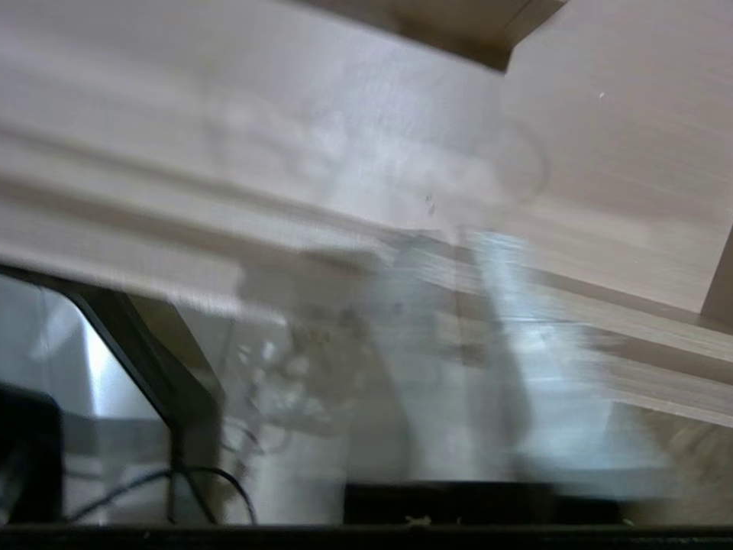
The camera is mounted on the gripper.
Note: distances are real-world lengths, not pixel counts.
* **pixel (76, 424) distance from pixel (137, 269):** 12 inches
* **depth to pixel (137, 269):** 8 inches
* **pixel (267, 104) / pixel (66, 327) distance:** 10 inches
* **viewer distance to pixel (34, 450):** 17 inches
* **depth to pixel (66, 327):** 17 inches
* **measured depth of pixel (267, 104):** 15 inches
* **real distance pixel (321, 213) to pixel (34, 450):** 13 inches
* **pixel (26, 324) observed depth:** 17 inches
